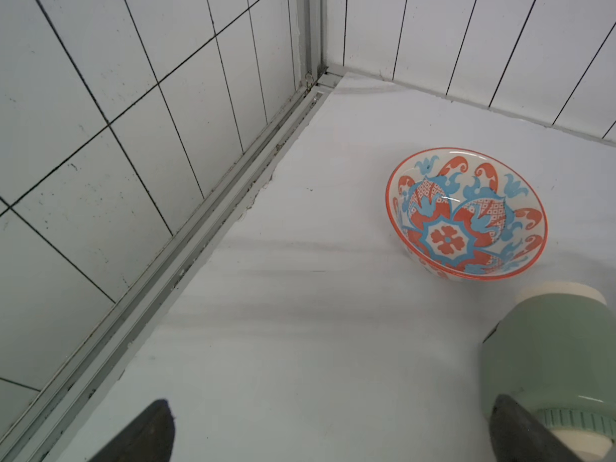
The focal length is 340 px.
| the spot at pixel 442,201 depth (from camera) (cm) | 30 |
| lens-to-spot at pixel 273,461 distance (cm) | 22 |
| real distance the spot at pixel 442,201 to the spot at pixel 455,5 (cm) | 22 |
